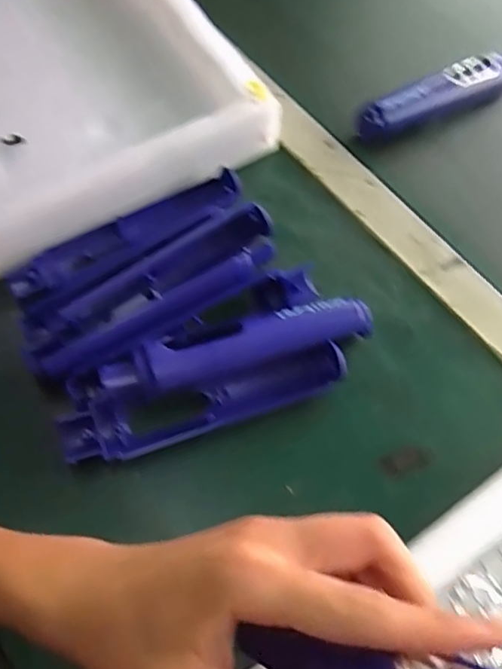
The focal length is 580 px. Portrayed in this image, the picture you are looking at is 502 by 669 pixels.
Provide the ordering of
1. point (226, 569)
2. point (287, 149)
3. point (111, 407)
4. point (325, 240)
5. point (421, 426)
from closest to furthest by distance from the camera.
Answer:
point (226, 569)
point (111, 407)
point (421, 426)
point (325, 240)
point (287, 149)

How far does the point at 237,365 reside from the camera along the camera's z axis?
0.35 m

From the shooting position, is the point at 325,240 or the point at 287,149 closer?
the point at 325,240

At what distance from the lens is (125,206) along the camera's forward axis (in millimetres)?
418

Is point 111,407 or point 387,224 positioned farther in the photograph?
point 387,224

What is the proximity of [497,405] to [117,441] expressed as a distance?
249 mm

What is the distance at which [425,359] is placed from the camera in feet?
1.30

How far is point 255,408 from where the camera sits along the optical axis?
354 millimetres

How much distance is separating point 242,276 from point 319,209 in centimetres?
10.6

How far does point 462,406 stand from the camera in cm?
38.6

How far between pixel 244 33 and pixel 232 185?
50.8 centimetres

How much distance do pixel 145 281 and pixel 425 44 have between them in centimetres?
75.5

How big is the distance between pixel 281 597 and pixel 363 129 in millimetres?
383

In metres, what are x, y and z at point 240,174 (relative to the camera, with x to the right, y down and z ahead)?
(-0.008, -0.126, 0.459)

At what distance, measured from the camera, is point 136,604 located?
20.3 centimetres

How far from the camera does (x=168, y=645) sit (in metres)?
0.19

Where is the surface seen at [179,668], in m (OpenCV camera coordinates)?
(-0.024, 0.112, 0.191)

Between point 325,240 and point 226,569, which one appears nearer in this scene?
point 226,569

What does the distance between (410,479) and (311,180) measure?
9.51 inches

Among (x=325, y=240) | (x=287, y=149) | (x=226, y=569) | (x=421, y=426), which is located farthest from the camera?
(x=287, y=149)

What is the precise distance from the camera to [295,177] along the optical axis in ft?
1.51

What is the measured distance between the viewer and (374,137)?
1.550ft

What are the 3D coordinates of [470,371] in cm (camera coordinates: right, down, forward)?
(15.0, 2.5, 39.8)
